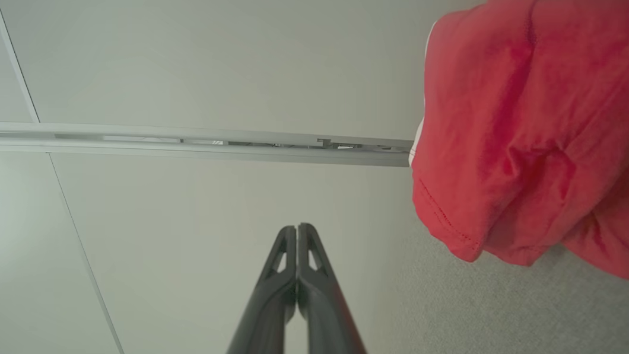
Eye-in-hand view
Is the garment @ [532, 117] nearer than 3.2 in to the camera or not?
No
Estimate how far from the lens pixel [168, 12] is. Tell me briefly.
24 in.
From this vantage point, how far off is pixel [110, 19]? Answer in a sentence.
I'd estimate 24 in.
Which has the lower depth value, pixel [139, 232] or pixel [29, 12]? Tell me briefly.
Should be pixel [29, 12].
